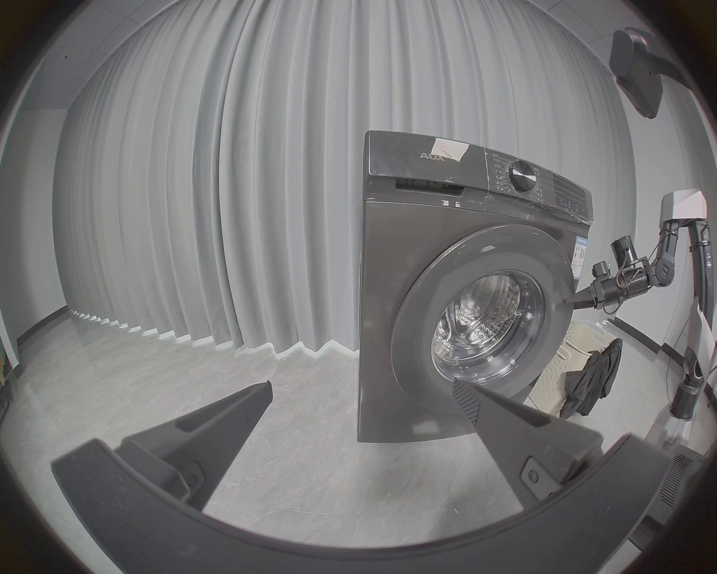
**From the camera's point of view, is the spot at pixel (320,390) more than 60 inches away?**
No.

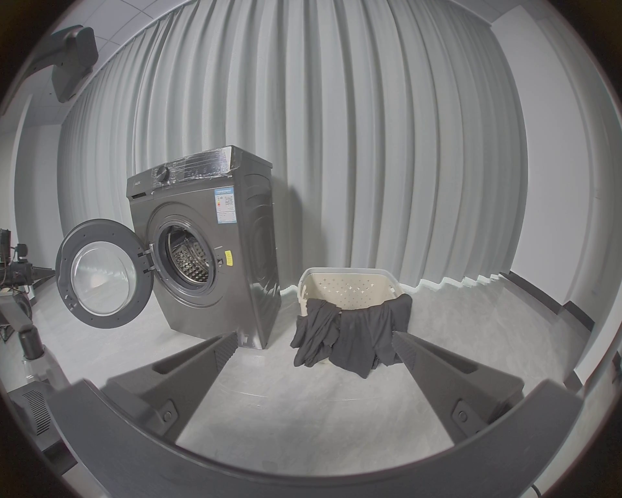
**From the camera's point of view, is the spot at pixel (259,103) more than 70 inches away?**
No.

